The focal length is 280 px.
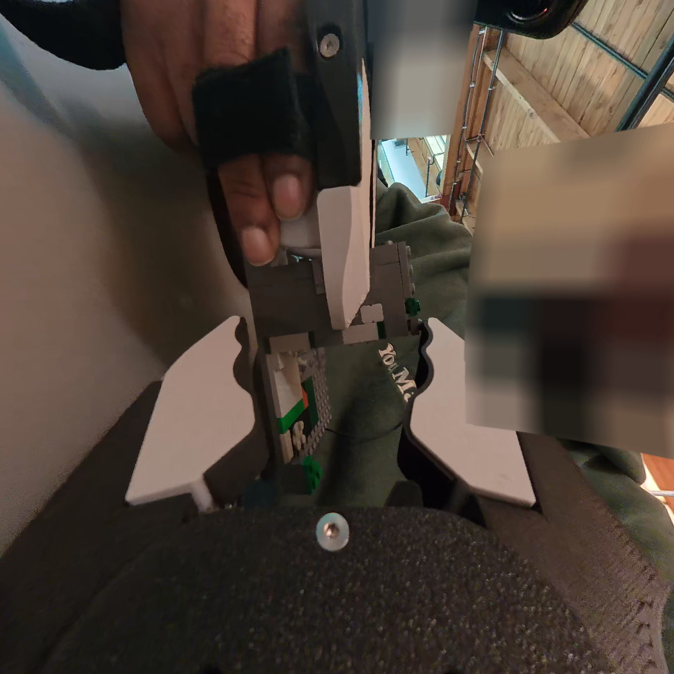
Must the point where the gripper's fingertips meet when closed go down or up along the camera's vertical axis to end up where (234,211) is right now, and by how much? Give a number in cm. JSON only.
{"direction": "up", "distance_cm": 4.1}

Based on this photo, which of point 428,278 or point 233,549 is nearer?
point 233,549

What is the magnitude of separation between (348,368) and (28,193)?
0.236m

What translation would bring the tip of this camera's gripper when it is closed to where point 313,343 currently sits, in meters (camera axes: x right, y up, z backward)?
(-0.010, -0.012, 0.009)

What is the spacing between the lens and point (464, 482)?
0.061m

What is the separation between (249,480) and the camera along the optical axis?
0.072 meters

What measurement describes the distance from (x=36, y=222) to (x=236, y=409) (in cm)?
11.9

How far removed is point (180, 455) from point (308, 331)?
0.078m

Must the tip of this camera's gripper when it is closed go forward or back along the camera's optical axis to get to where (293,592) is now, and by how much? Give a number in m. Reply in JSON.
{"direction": "back", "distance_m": 0.101}

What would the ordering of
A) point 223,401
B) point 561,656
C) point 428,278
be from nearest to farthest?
point 561,656
point 223,401
point 428,278

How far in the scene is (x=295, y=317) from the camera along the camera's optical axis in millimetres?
133

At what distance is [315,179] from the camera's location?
107 mm

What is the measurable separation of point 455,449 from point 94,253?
17.3cm

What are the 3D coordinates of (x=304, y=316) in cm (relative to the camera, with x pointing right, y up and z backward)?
(-1.5, 1.0, -13.2)

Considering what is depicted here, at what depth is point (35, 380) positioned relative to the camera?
4.03 inches

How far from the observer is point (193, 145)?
0.133 m

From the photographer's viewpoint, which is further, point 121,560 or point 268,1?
point 268,1

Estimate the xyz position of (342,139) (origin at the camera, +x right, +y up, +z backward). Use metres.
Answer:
(0.002, 0.064, -0.092)

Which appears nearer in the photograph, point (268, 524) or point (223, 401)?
point (268, 524)

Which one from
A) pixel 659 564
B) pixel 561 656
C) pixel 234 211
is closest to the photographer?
pixel 561 656

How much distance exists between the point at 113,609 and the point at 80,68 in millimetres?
233

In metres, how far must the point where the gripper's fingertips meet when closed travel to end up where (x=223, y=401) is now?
0.076

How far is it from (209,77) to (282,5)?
1.38 inches

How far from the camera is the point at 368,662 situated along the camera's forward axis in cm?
3.7

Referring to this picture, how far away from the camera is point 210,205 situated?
25.7 centimetres

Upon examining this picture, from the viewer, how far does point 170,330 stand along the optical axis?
17.5cm

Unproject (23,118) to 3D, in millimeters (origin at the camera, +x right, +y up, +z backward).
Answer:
(-129, 90, -116)
